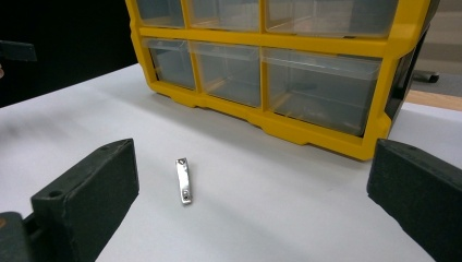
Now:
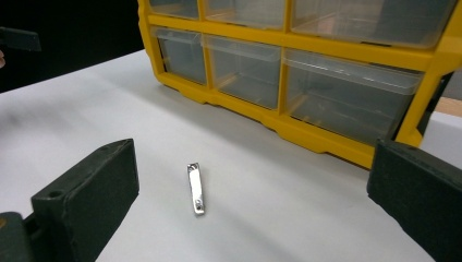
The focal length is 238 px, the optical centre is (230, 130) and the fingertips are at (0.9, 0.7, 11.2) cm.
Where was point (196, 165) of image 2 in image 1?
[184, 160]
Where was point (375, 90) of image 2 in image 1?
[343, 79]
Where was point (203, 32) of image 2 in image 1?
[189, 39]
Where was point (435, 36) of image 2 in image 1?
[387, 25]
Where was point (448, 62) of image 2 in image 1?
[400, 47]
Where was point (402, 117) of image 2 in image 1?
[369, 101]
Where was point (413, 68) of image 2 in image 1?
[372, 55]
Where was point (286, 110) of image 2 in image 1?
[269, 107]
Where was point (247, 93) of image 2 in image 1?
[235, 94]
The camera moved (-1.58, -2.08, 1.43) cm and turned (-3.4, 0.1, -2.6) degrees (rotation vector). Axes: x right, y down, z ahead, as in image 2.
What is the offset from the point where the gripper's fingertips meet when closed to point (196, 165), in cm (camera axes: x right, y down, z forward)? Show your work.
In image 1: (184, 160)
Lens distortion: small
Corrected for the turn = (184, 160) rotated by (3.4, -0.1, 2.6) degrees = (183, 144)
Parallax in y = 144 − 165 = -21 px
Pixels from centre = 144 − 130 = 14 px
Depth = (focal length × move down − pixels from centre × move ahead) ÷ parallax = (238 × (-2.08) − 14 × 1.43) ÷ (-21) = (-495.04 − 20.02) ÷ (-21) = -515.06 ÷ (-21) = 24.5 cm
Right of the camera = (x − centre x) × depth ÷ focal length = (196 − 230) × 24.5 ÷ 238 = -3.5 cm
Down from the camera = (y − centre y) × depth ÷ focal length = (165 − 130) × 24.5 ÷ 238 = 3.6 cm
From the fingertips = (right, down, depth) − fingertips = (-3.5, 3.6, 24.5) − (0.9, 0.7, 11.2) = (-4.4, 2.9, 13.3) cm
If I closed now, would that point be between the fingertips? no
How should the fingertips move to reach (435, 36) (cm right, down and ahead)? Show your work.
In image 1: (387, 25)
Lens distortion: small
Corrected for the turn = (387, 25) rotated by (3.4, -0.1, 2.6) degrees = (396, 15)
Parallax in x = 396 − 435 = -39 px
Pixels from centre = 396 − 230 = 166 px
Depth = (focal length × move right − pixels from centre × move ahead) ÷ parallax = (238 × (-1.58) − 166 × 1.43) ÷ (-39) = (-376.04 − 237.38) ÷ (-39) = -613.42 ÷ (-39) = 15.7 cm
Right of the camera ≈ 13.7 cm
Down from the camera ≈ -6.3 cm
From the fingertips = (right, down, depth) − fingertips = (13.7, -6.3, 15.7) − (0.9, 0.7, 11.2) = (12.8, -7.0, 4.5) cm
If I closed now, would that point be between the fingertips? no
